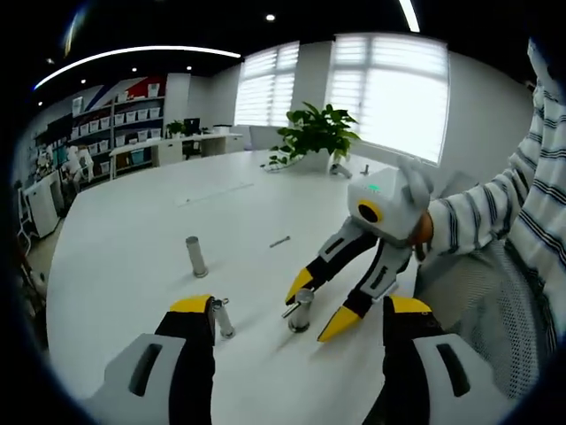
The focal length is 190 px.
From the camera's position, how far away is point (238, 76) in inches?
136.09

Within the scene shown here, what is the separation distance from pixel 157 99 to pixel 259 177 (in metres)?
5.076

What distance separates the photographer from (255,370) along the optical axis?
147 millimetres

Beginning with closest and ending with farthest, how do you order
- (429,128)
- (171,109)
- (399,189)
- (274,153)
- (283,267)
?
(399,189), (283,267), (274,153), (429,128), (171,109)

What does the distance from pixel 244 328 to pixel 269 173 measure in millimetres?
698

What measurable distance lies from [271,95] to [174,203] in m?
3.461

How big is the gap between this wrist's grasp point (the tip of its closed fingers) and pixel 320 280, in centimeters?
9.4

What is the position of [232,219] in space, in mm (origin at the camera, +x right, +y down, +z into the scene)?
(-148, 6, 422)

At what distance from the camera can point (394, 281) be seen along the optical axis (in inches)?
6.23

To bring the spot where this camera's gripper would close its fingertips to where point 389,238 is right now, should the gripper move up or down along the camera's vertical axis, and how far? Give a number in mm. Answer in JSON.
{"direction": "up", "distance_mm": 36}

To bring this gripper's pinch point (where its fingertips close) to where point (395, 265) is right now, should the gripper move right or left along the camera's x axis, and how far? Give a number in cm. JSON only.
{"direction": "right", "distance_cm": 9.6}

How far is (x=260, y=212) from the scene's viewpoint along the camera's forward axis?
1.541 feet

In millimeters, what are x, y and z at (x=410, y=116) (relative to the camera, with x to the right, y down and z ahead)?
(1435, -1246, 1772)

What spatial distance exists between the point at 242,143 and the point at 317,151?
112.85 inches

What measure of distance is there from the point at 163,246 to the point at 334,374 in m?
0.353

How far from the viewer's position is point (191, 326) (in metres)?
0.069

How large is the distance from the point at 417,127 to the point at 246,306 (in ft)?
8.260

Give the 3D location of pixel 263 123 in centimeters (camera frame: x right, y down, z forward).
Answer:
(-64.7, -185.5, 339.0)

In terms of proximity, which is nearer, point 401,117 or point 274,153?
point 274,153

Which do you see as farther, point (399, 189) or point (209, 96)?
point (209, 96)

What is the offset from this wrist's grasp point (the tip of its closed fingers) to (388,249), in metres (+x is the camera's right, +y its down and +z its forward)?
(0.093, -0.025, 0.061)

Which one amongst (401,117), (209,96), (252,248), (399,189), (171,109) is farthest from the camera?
(209,96)

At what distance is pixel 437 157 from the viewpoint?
172.7 cm

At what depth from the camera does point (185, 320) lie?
0.239ft

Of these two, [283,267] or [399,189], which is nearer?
[399,189]

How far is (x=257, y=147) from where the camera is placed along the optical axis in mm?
1417

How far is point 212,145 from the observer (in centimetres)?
319.3
